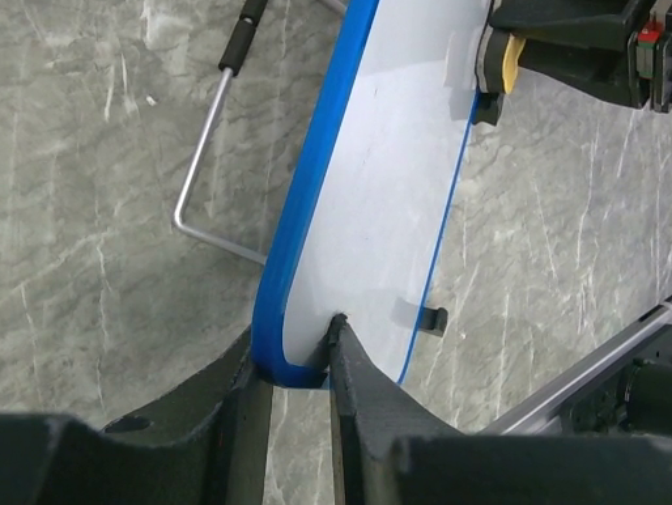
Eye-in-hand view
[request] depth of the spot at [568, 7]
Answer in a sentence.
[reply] The depth of the spot at [568, 7] is 27.3 cm.
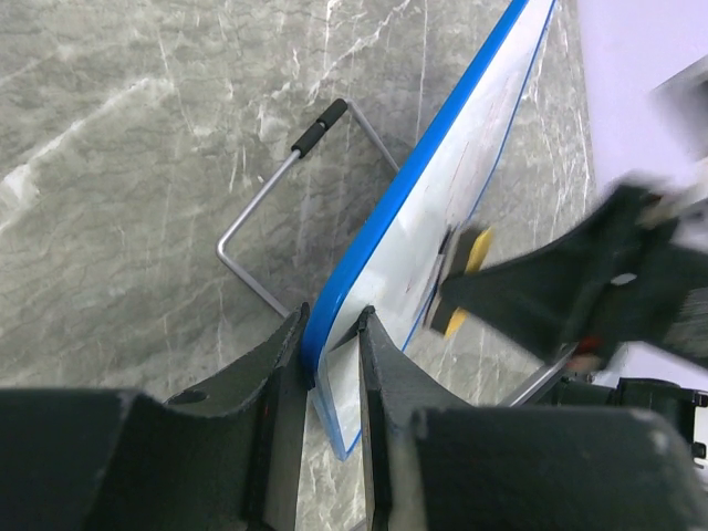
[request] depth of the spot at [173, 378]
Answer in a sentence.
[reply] The depth of the spot at [173, 378] is 22.9 cm.
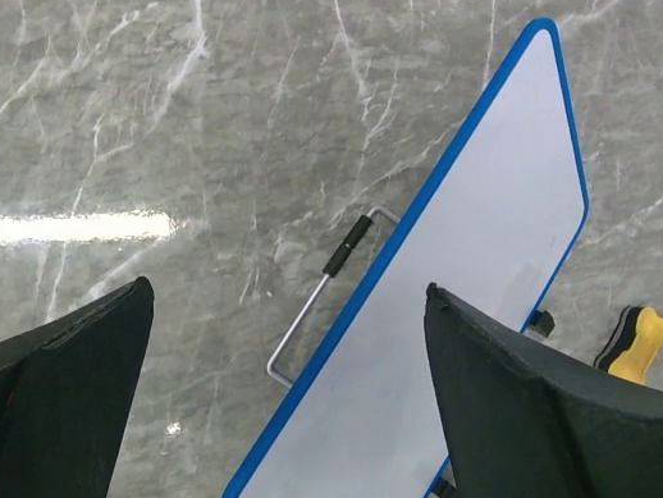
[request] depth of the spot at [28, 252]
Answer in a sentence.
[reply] The depth of the spot at [28, 252] is 33.1 cm.
